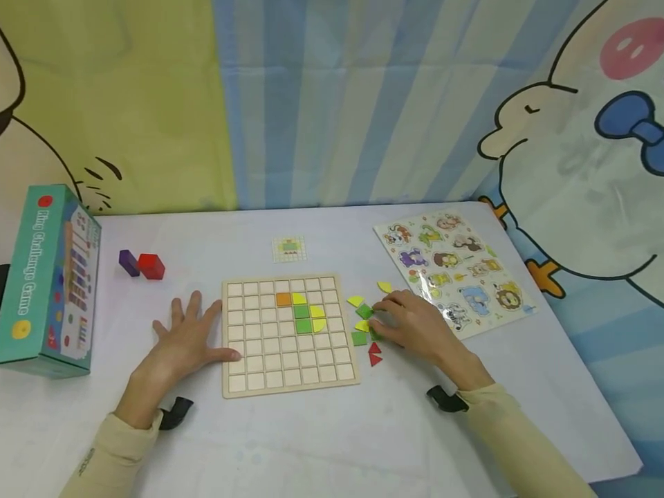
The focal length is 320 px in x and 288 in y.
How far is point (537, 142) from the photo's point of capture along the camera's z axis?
2.293 ft

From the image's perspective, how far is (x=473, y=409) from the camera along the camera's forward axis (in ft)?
1.534

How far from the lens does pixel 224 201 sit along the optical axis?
67.9 centimetres

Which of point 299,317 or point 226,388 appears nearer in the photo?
point 226,388

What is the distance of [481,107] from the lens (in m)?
0.605

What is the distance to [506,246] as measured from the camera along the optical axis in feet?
2.511

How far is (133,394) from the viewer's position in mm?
369

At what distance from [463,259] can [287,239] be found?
0.377 metres

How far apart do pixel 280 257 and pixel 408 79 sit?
40.8cm

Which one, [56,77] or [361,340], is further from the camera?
[361,340]

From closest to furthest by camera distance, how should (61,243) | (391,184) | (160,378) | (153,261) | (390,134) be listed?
(160,378) → (61,243) → (153,261) → (390,134) → (391,184)

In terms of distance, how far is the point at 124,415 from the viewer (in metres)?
0.358

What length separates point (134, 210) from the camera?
0.642 meters

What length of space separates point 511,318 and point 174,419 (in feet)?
2.005

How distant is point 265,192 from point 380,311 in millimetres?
350

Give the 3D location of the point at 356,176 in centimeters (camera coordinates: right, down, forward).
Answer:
(5.1, -17.2, 69.8)

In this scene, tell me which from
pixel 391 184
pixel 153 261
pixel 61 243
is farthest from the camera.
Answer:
pixel 391 184

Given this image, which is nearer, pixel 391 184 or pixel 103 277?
pixel 103 277

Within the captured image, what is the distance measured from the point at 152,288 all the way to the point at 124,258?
8.0 cm

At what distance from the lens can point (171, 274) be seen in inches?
22.86

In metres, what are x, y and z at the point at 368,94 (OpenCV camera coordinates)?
(0.058, -0.279, 0.538)

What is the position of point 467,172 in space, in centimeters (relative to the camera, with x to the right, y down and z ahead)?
(29.7, -18.7, 75.3)

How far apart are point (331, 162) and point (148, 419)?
0.545m
